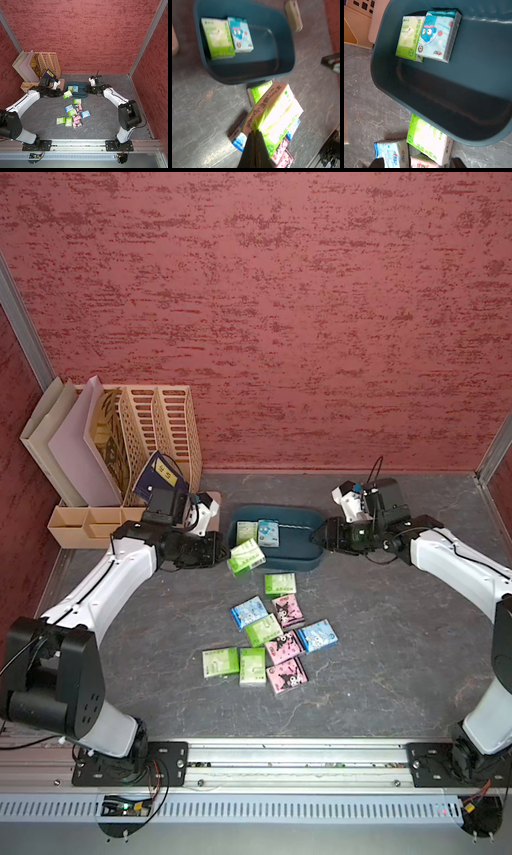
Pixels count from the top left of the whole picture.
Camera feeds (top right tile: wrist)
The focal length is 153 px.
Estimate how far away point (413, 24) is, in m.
0.27
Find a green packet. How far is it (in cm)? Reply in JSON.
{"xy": [410, 38], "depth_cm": 27.3}
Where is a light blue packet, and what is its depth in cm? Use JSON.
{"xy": [440, 34], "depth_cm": 23.6}
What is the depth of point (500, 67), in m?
0.20
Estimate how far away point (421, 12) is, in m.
0.29
